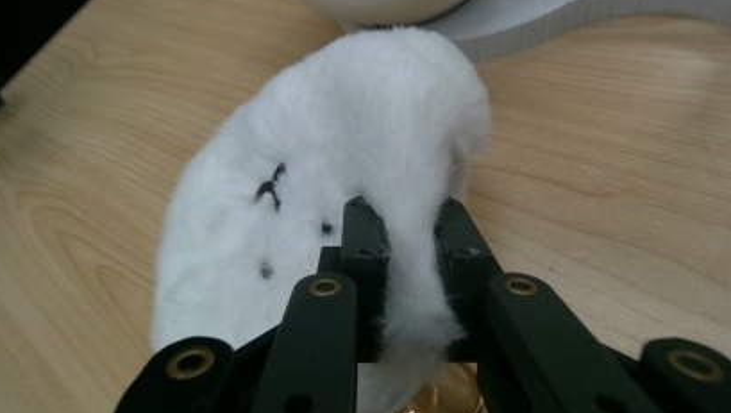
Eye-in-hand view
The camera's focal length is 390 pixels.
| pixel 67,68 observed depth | 32.5 cm |
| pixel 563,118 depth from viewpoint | 15.7 cm |
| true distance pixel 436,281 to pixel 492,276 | 1.1 cm |
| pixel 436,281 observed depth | 8.2 cm |
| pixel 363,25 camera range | 19.9 cm |
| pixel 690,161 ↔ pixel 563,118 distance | 4.5 cm |
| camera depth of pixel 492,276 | 7.7 cm |
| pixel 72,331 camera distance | 19.0 cm |
